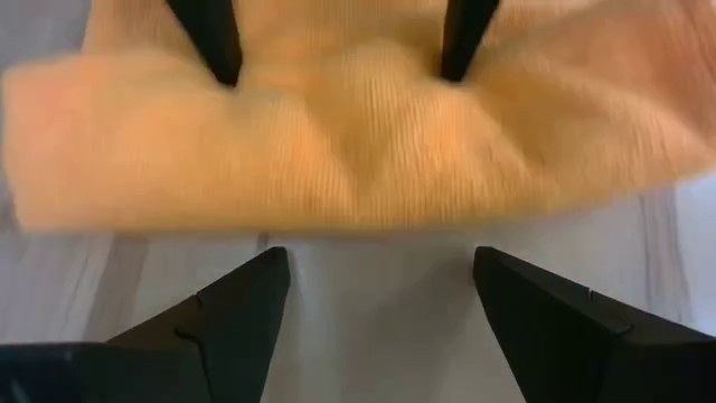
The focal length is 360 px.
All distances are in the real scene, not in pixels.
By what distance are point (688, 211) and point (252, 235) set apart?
0.135 meters

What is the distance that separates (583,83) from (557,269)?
0.178 ft

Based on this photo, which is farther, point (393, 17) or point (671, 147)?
point (393, 17)

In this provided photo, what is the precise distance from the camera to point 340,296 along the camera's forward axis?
105mm

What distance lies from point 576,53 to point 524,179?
0.043m

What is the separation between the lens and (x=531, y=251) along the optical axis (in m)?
0.108

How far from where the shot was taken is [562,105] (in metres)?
0.102

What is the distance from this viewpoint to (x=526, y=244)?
0.108 m

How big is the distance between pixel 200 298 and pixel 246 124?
5.3 cm

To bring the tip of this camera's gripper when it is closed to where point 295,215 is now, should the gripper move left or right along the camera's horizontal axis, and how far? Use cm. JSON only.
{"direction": "left", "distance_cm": 2.8}

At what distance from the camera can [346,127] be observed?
0.104 m

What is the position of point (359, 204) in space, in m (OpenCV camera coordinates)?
(0.001, 0.000, 0.100)

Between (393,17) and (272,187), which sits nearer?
(272,187)

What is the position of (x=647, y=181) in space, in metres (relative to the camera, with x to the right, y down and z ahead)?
(0.078, -0.006, 0.097)

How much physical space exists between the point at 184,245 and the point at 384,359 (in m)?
0.067

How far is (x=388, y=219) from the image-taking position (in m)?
0.101

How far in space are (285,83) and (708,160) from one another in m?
0.120

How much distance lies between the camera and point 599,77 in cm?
10.3

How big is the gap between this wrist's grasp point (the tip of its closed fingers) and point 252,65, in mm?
77

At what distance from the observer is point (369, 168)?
0.101 meters

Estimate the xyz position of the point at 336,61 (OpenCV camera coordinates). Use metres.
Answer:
(-0.007, -0.044, 0.113)

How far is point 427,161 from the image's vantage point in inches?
3.91

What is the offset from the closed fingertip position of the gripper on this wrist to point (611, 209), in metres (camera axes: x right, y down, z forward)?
(0.068, -0.016, 0.003)

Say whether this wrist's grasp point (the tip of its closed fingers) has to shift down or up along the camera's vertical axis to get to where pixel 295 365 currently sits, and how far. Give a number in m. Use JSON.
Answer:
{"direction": "down", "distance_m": 0.027}
